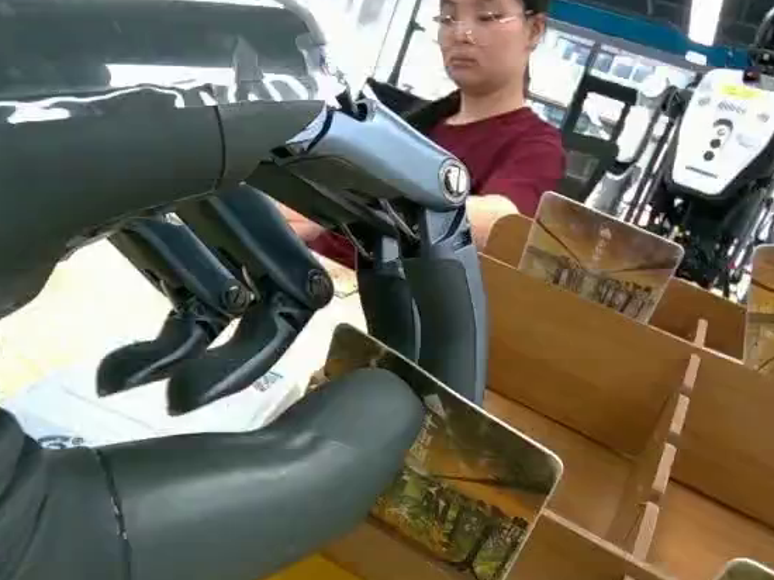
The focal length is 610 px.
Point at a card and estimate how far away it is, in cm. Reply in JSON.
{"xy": [590, 254], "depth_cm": 21.9}
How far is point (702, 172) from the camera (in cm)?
171.4
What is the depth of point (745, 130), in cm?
167.0
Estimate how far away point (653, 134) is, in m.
1.86
